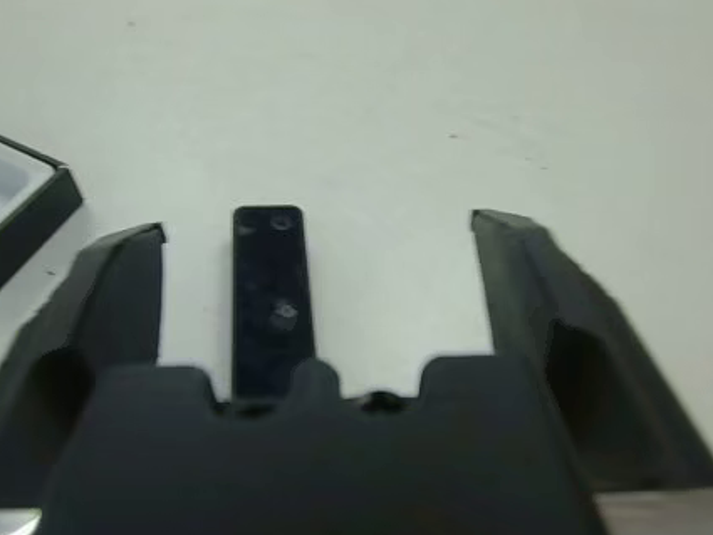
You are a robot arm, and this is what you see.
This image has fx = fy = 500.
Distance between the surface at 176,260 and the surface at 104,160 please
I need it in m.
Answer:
About 0.062 m.
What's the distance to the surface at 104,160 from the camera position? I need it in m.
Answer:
About 0.205 m.
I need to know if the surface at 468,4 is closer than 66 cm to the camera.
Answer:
Yes.
